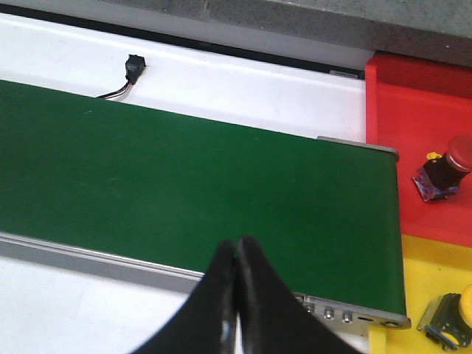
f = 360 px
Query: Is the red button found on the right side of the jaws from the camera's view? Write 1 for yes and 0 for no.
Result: 1
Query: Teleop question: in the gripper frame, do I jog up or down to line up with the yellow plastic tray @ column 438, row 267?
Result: down
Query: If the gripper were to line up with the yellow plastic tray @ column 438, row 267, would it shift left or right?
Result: right
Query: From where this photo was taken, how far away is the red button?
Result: 13.6 inches
